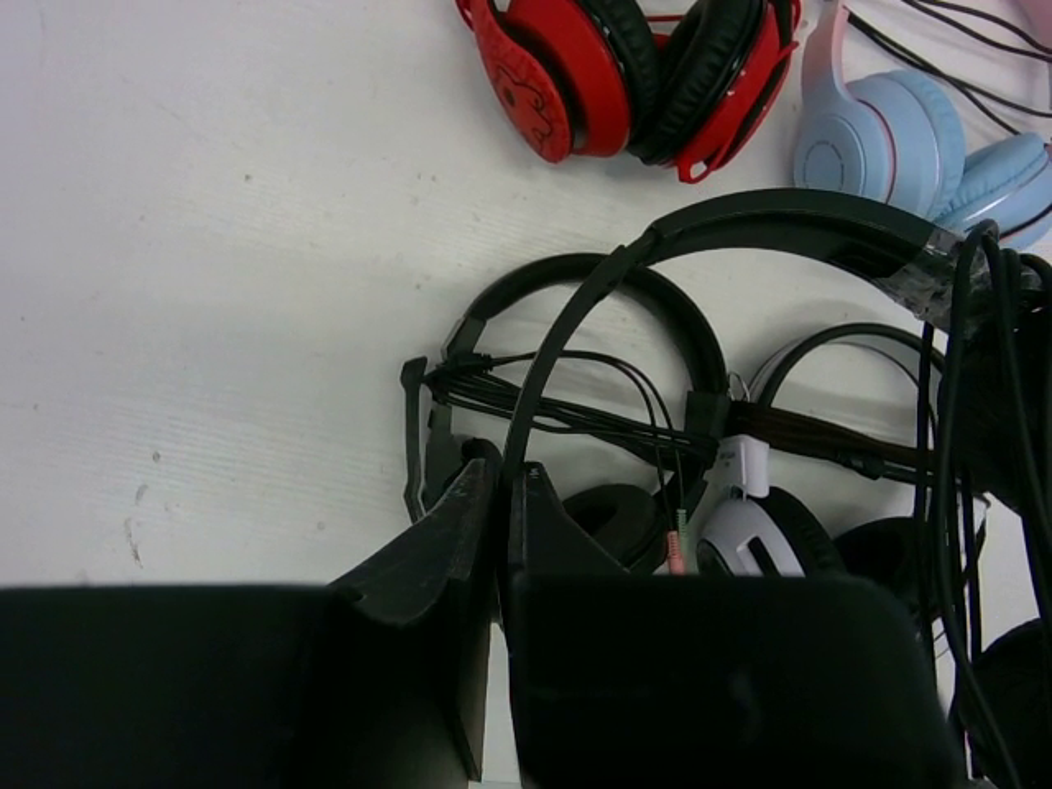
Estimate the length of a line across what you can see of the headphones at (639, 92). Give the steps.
Physical size ≈ 13.1 cm
Edge pixels: (497, 92), (776, 92)
Size in pixels = 776 − 497 = 279 px
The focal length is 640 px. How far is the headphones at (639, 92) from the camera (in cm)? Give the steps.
Depth = focal length × physical size / size in pixels = 640 × 13.1 / 279 = 30.1 cm
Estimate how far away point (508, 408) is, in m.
0.340
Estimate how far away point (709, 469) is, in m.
0.362
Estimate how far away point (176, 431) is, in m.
0.337
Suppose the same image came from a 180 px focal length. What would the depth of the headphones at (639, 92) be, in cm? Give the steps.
Depth = focal length × physical size / size in pixels = 180 × 13.1 / 279 = 8.5 cm
